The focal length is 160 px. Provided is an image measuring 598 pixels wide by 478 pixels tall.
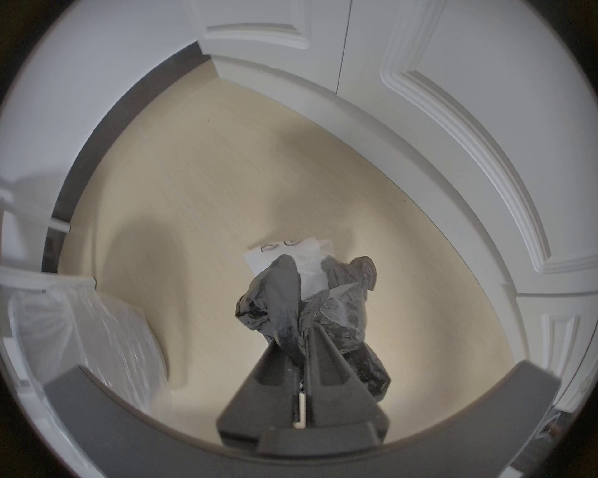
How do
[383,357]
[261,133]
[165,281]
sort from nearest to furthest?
[383,357] < [165,281] < [261,133]

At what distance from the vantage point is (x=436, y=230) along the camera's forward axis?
222 millimetres

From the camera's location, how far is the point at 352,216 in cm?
22.7

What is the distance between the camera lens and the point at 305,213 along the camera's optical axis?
22.8cm

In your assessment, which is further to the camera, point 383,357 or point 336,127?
point 336,127

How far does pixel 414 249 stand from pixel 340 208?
13.4 cm

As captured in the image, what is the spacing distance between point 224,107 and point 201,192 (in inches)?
8.68

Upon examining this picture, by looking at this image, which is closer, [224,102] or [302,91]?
[302,91]

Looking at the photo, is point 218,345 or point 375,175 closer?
point 218,345

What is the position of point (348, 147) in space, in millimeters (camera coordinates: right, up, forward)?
(85, 159, 247)

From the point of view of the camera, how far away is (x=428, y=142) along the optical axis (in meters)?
0.126

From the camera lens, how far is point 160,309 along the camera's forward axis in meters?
0.209

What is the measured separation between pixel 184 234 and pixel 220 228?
0.219 ft

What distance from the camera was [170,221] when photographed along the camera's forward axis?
0.231 m

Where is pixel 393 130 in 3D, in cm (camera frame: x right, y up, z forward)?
(11.2, 13.0, 15.0)

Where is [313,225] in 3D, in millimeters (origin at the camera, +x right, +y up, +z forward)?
(21, 21, 226)

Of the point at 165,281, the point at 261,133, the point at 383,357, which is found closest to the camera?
the point at 383,357

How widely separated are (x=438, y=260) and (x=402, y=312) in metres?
0.107

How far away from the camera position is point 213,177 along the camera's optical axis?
0.796 ft

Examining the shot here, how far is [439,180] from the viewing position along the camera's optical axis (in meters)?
0.155

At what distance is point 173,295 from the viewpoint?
21.1cm

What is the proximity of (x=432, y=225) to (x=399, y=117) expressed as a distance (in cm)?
18.4

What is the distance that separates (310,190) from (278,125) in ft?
0.493
